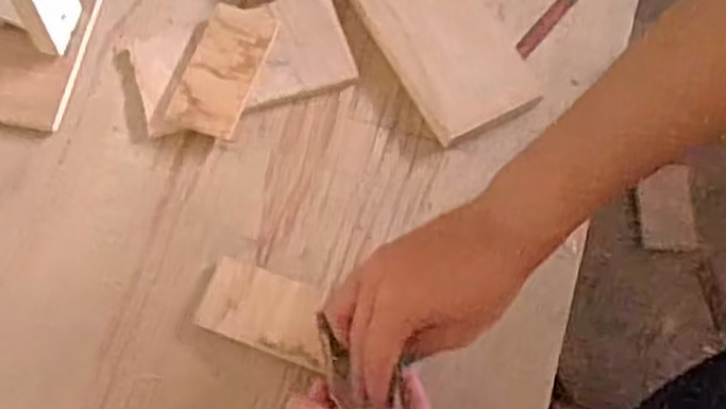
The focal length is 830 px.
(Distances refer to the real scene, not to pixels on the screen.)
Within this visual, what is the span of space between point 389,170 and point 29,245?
26.1cm

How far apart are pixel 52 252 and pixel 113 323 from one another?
0.069 meters

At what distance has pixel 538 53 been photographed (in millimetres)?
634

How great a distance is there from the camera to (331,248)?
0.580 metres

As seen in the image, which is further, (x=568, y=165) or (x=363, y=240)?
(x=363, y=240)

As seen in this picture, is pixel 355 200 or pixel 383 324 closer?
pixel 383 324

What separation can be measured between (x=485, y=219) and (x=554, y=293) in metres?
0.084

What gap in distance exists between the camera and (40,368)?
1.795 feet

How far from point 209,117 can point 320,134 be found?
82 millimetres

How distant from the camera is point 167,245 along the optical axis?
57.9cm

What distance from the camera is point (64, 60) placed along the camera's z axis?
59.8 cm

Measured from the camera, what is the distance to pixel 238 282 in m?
0.549

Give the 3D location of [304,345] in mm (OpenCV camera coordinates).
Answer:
(-37, 88, 522)

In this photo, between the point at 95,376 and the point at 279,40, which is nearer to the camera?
the point at 95,376

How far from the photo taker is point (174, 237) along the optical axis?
1.906ft

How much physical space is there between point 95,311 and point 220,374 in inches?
3.86

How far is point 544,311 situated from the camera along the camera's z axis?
52.0 centimetres

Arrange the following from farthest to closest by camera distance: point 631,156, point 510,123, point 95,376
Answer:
point 510,123 > point 95,376 > point 631,156

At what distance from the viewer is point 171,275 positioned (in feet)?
1.871

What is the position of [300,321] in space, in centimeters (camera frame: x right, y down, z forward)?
(-3.9, 7.3, 52.1)

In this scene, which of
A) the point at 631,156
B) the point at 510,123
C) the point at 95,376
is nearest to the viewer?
the point at 631,156

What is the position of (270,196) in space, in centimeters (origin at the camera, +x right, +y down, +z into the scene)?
(-6.7, -0.6, 59.8)

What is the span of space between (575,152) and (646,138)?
0.036 m
